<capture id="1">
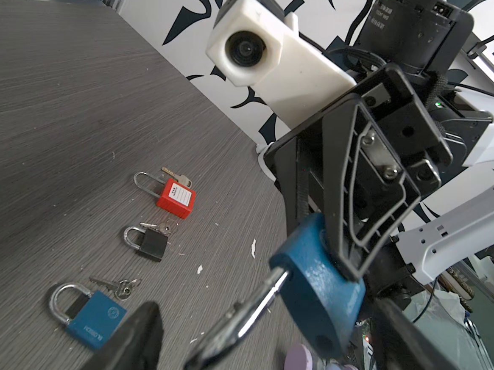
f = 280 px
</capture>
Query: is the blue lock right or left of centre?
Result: Left
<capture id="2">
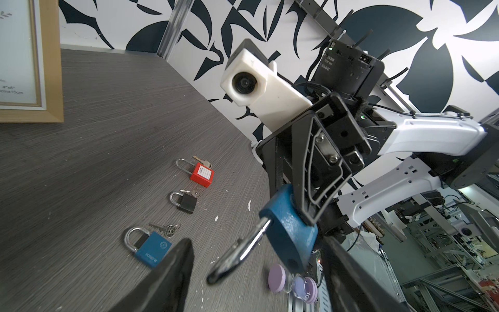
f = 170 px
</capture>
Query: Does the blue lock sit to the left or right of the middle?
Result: Left
